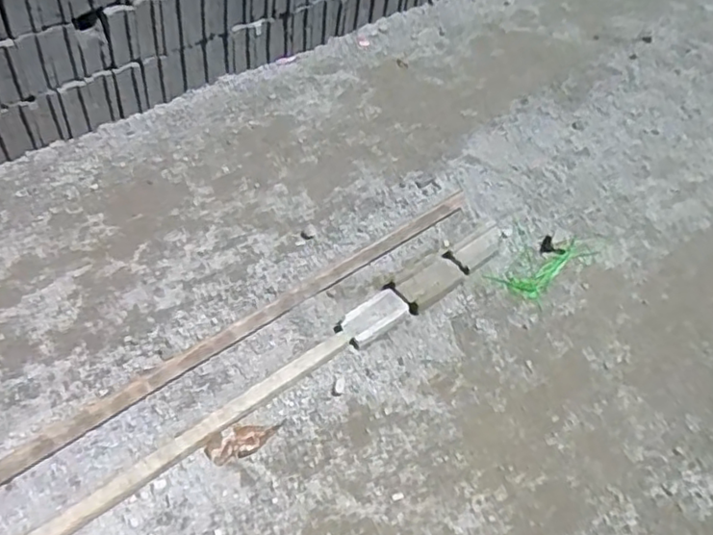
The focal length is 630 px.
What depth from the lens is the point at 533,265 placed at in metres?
2.05

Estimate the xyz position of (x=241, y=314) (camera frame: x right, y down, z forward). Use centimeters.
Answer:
(-32.7, 13.3, 177.1)

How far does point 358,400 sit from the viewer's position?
64.19 inches

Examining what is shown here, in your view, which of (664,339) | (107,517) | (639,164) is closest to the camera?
(107,517)

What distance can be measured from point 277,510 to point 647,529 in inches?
33.29

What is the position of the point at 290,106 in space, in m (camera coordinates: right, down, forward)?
(-0.276, -0.665, 2.581)

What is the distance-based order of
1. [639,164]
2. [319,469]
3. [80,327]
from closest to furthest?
[319,469] < [80,327] < [639,164]

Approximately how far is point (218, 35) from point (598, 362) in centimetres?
184.6

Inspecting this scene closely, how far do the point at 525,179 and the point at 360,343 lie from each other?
1.03 meters

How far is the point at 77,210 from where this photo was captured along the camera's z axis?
202.5 centimetres

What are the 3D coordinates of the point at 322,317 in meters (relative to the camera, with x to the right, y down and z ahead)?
(-0.098, 0.141, 1.791)

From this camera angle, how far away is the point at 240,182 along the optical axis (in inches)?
86.44

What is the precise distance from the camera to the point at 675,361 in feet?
6.13

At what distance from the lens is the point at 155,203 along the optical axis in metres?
2.06

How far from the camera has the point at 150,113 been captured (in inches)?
95.15

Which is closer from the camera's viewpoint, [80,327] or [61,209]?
[80,327]

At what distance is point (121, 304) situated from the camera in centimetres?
177.0

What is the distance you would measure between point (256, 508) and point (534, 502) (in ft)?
2.13

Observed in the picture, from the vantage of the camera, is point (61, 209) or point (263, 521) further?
point (61, 209)

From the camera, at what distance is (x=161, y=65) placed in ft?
7.78

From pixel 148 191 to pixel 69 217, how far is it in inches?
10.80

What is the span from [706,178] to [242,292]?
1.83 meters
